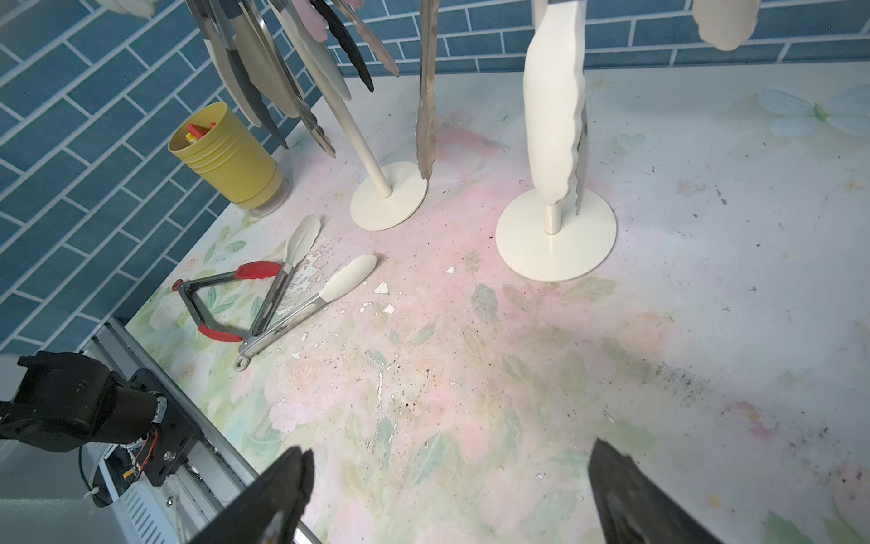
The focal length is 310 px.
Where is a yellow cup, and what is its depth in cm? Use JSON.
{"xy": [228, 157], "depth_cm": 50.6}
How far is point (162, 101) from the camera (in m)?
0.584
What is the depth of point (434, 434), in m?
0.316
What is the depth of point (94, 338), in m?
0.589
